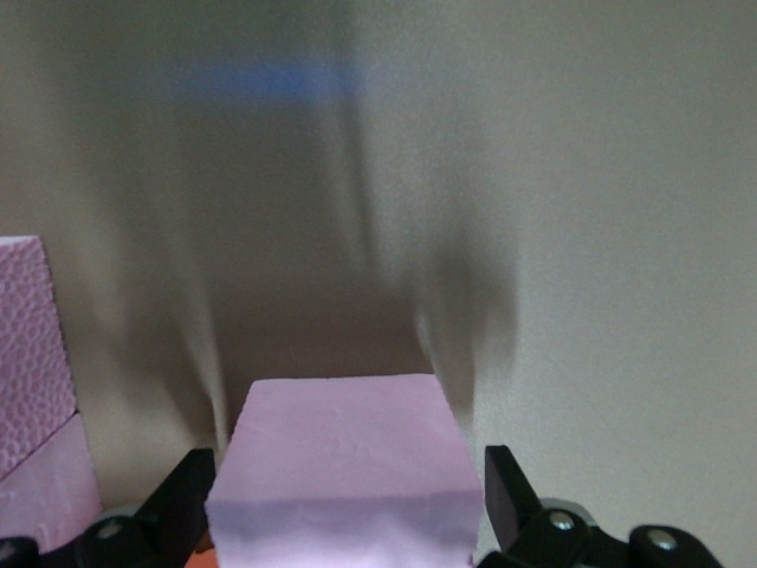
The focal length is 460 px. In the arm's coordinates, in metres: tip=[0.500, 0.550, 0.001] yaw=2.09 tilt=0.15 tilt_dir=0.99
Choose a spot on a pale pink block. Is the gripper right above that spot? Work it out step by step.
Pale pink block: at (345, 472)
Going straight down, the gripper lands at: (350, 445)
Offset right in the picture: about -0.001 m
Offset up in the picture: about 0.026 m, ignoring height (the point only appears below the landing spot because of the viewpoint)
Picture right, in the arm's axes = (cos(yaw), sin(yaw)) = (cos(2.09), sin(2.09)) = (-0.496, 0.868)
Picture up, in the arm's axes = (-sin(yaw), cos(yaw)) = (-0.868, -0.496)
Move = offset right * picture right + offset up * picture up = -0.001 * (-0.496, 0.868) + 0.026 * (-0.868, -0.496) = (-0.022, -0.014) m
Target = tip + move = (0.500, 0.550) + (-0.022, -0.014) = (0.478, 0.536) m
Length of the move = sqrt((-0.022)^2 + (-0.014)^2) = 0.026 m
Lined up (within 0.02 m)? 0.026 >= 0.02, so no
